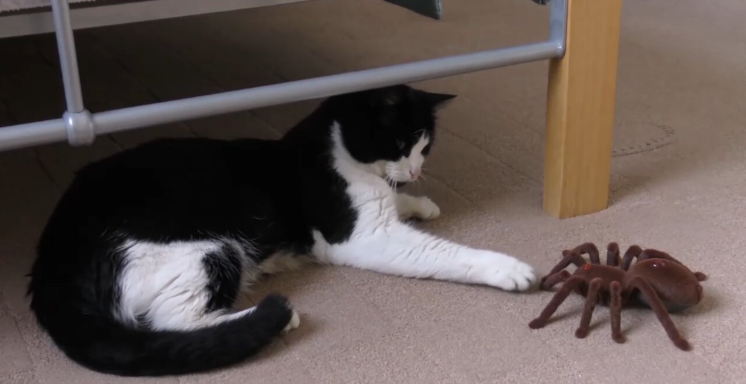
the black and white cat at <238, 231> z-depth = 1.3 metres
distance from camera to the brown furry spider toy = 1.3 metres
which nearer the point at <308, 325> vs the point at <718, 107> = the point at <308, 325>
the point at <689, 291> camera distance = 1.2 metres
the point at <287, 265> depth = 1.4 metres
